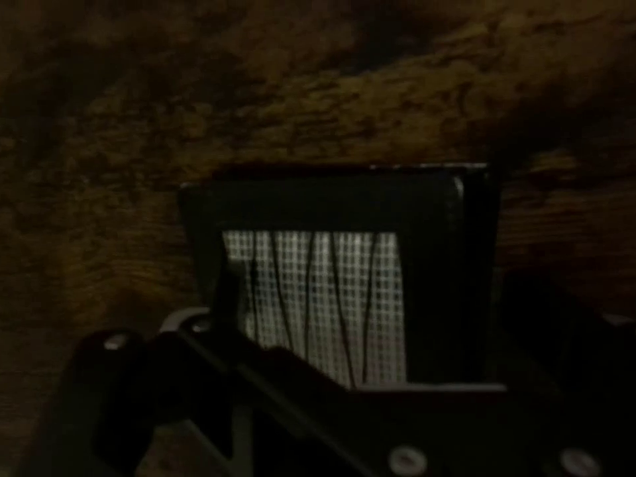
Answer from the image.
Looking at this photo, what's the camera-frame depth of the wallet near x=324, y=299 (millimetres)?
about 163 mm

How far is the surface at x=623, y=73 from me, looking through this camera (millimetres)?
about 132 mm

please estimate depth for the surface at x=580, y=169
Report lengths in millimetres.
about 143 mm

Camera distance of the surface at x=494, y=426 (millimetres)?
about 87 mm

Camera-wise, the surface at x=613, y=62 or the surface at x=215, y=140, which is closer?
the surface at x=613, y=62

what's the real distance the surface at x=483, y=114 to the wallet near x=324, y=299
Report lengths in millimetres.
about 75 mm

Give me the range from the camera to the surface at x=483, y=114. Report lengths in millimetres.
about 142 mm

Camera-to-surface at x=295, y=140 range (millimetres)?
about 155 mm

